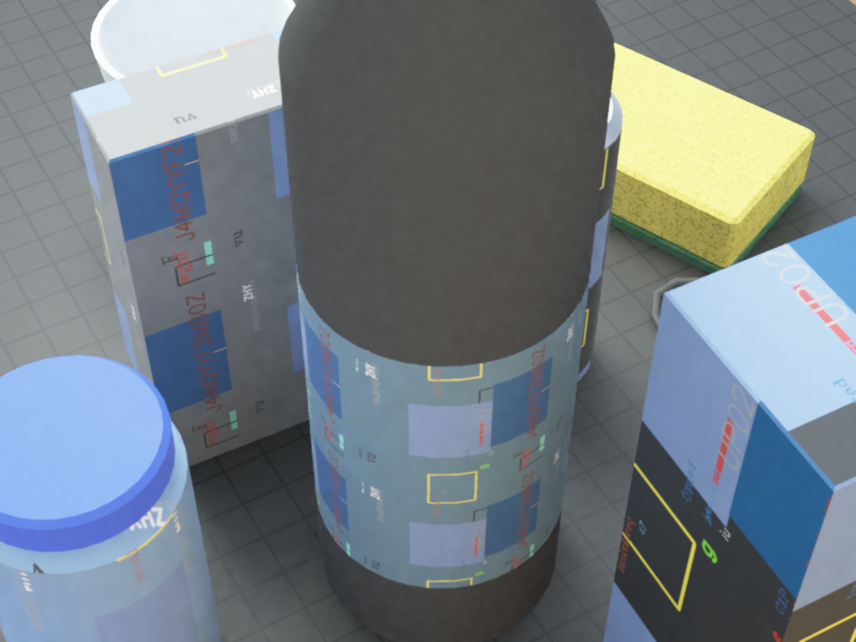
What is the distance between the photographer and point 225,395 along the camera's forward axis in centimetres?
57.3

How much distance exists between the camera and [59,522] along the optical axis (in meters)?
0.418

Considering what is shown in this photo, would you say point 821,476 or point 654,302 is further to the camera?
point 654,302

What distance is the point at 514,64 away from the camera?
1.191 ft

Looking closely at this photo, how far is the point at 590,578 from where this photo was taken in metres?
0.560

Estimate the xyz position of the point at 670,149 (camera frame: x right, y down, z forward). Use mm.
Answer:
(106, -75, 665)

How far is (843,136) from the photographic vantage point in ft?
2.378

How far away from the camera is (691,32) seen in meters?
0.778

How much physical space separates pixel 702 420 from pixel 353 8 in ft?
0.472

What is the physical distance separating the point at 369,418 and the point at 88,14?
0.415m

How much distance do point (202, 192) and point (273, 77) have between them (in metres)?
0.044

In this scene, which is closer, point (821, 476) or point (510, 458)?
point (821, 476)

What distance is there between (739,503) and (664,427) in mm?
35

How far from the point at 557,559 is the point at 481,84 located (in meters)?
0.253

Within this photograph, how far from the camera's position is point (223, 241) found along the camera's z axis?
517mm

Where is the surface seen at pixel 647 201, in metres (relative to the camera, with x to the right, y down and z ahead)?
(0.095, -0.052, 0.659)

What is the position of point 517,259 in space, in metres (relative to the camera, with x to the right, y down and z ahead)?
(0.024, -0.016, 0.399)

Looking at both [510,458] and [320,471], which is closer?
[510,458]

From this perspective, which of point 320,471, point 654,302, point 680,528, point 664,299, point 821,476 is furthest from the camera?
point 654,302

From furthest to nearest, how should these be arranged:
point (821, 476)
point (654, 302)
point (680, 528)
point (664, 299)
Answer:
point (654, 302)
point (680, 528)
point (664, 299)
point (821, 476)

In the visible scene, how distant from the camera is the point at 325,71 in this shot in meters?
0.373

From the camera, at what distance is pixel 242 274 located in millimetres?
533

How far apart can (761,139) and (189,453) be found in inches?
11.21
